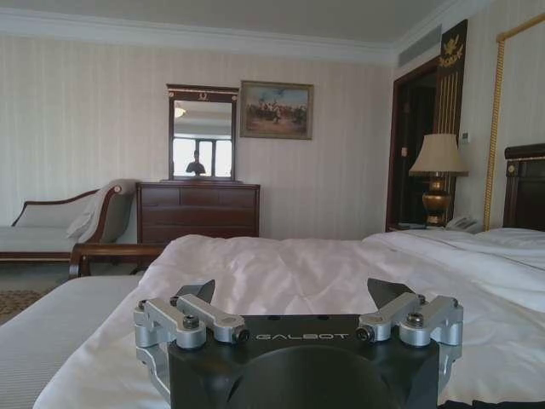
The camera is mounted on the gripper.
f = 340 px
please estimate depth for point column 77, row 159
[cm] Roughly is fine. 344cm.
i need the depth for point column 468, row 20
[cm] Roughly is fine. 269cm.
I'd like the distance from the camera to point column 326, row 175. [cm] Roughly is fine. 387cm.
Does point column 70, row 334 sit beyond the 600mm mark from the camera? Yes.
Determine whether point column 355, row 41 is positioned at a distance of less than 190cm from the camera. No.
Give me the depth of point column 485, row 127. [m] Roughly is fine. 2.49m.
